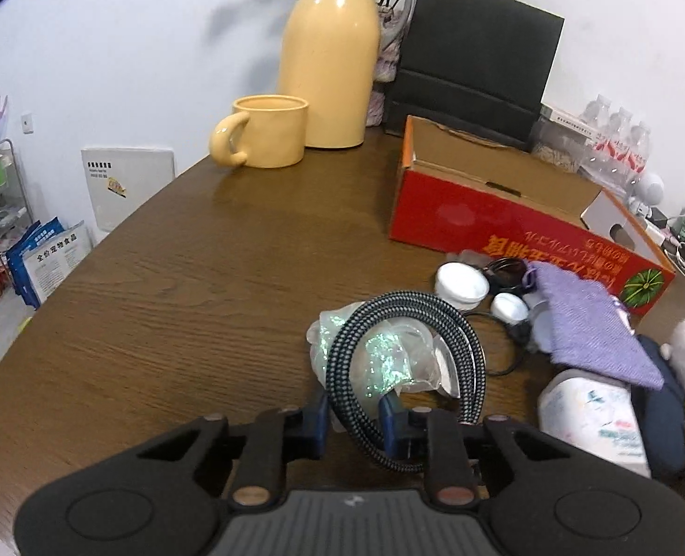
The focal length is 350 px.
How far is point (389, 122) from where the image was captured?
58.4cm

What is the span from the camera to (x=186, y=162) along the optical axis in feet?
2.765

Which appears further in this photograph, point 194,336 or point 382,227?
point 382,227

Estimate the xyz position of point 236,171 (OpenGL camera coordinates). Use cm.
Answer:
(-12.9, 13.2, -39.6)

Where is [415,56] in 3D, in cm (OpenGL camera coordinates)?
(12.1, 38.9, -50.3)

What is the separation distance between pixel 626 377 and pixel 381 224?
0.253 meters

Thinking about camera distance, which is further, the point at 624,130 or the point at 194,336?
the point at 624,130

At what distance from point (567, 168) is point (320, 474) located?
25.65 inches

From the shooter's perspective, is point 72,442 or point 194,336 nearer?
point 72,442

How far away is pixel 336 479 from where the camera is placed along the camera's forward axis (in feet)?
0.490

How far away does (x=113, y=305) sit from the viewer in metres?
0.215

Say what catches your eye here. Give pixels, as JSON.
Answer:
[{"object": "coiled black-and-white braided cable", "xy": [401, 349]}]

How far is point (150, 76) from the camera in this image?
69.9 cm

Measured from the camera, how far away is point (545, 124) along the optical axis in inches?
19.56

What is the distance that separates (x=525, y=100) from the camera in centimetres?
48.8

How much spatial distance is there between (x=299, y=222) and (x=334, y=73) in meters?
0.241

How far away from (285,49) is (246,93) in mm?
349

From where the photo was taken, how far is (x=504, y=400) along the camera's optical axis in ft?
0.642
